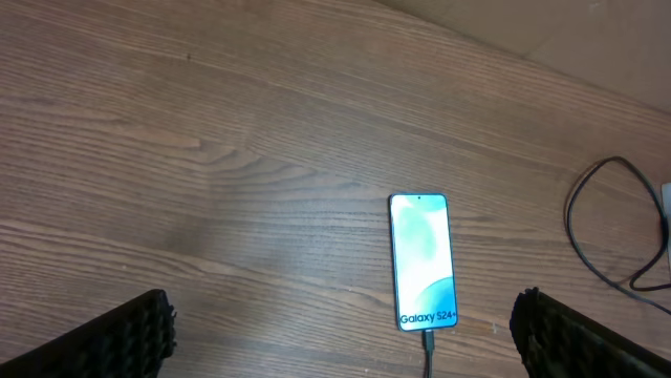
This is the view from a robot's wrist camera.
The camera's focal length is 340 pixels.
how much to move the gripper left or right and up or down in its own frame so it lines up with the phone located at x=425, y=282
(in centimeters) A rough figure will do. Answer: To center the phone located at x=425, y=282 on the tool axis, the gripper moves 10 cm right and 20 cm down.
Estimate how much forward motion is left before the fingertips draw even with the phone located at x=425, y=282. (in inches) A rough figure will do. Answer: Along where the gripper points, the separation between its tips and the phone located at x=425, y=282 is 9 in.
